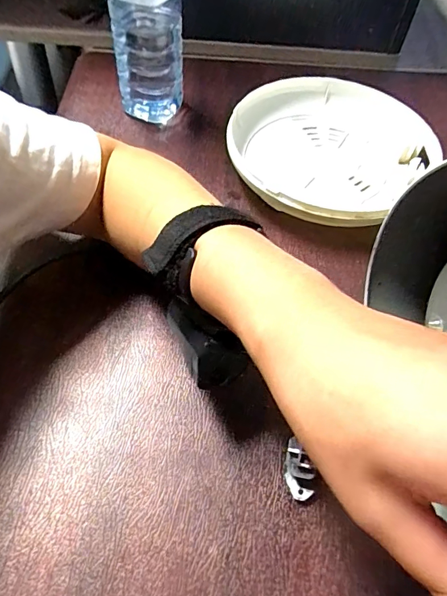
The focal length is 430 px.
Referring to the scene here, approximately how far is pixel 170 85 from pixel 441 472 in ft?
1.533

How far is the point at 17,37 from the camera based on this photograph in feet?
1.794

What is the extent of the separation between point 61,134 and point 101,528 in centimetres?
24.8

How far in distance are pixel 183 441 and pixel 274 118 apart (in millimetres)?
365

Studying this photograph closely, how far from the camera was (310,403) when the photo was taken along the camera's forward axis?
148mm

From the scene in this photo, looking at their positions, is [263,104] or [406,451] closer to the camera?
[406,451]

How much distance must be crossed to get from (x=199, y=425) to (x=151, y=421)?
0.107 ft

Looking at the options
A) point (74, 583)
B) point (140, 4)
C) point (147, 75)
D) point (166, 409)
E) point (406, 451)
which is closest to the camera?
point (406, 451)

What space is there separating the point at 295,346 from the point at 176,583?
0.173 meters

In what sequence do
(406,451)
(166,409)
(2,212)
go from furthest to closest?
(166,409) > (2,212) > (406,451)

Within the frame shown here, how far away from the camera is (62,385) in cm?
30.3

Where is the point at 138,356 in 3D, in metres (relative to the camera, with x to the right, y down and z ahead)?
(-0.064, 0.044, 0.320)

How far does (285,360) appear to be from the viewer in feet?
0.523

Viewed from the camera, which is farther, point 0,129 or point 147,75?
point 147,75

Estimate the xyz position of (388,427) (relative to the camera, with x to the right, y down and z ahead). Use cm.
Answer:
(4.7, 3.7, 12.4)

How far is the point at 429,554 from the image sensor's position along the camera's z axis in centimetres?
13.1

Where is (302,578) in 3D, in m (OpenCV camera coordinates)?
(0.045, 0.162, 0.246)

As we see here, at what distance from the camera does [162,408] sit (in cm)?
29.8

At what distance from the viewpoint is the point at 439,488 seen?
4.46 inches

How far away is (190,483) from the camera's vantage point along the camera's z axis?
271 mm

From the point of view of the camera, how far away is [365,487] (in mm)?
135

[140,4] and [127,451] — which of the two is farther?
[140,4]

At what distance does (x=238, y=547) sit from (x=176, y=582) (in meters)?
0.040
